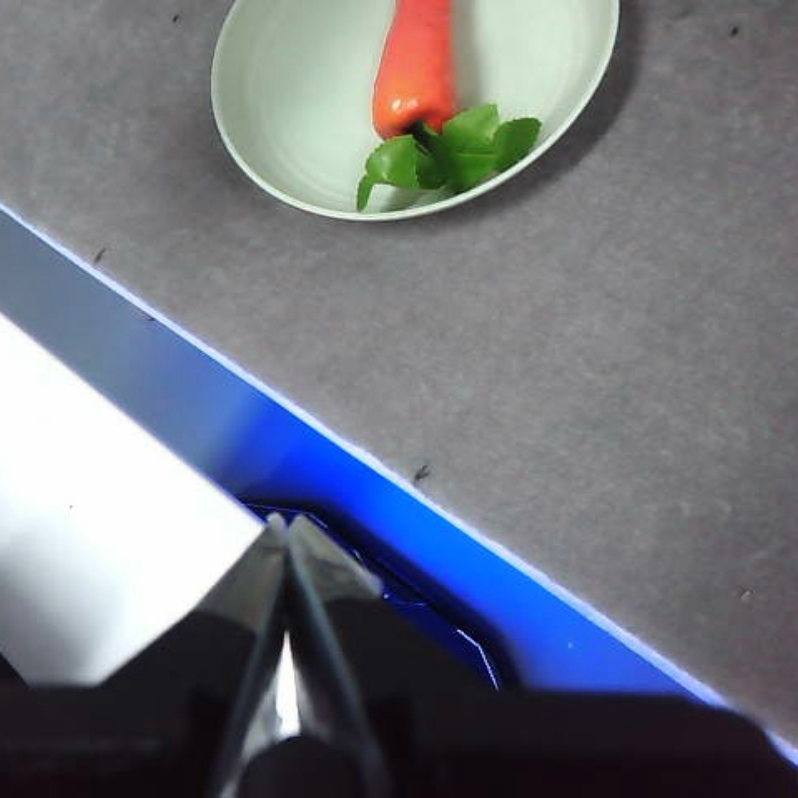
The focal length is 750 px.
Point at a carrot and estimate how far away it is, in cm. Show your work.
Position in the image: (414, 90)
Endpoints: (378, 69), (454, 69)
Size in the image = 454 − 378 = 76 px
Actual size ≈ 3.5 cm
Depth = focal length × actual size / size in the image = 750 × 3.5 / 76 = 34.5 cm
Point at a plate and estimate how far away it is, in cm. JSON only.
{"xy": [296, 62], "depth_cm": 40.8}
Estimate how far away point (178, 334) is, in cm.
39.3
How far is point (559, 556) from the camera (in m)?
0.30
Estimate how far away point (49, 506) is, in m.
0.38
